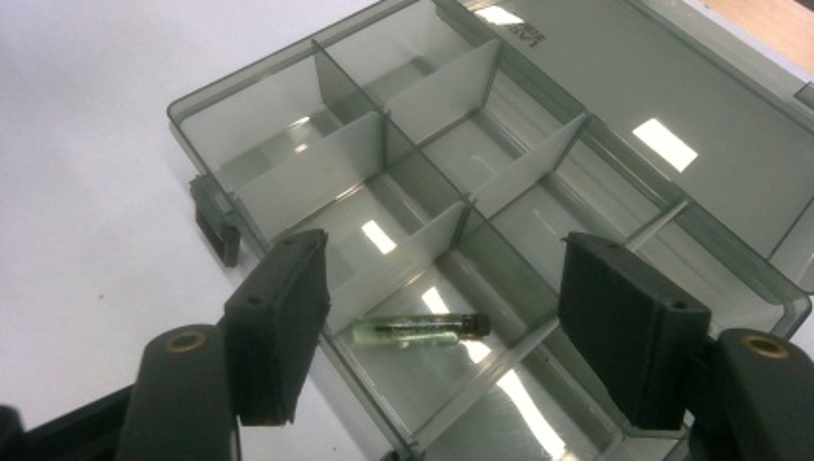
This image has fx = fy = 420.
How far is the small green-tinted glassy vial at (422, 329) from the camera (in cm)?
16.3
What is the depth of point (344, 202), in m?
0.184
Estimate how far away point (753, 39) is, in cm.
25.6
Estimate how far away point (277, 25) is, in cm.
23.0
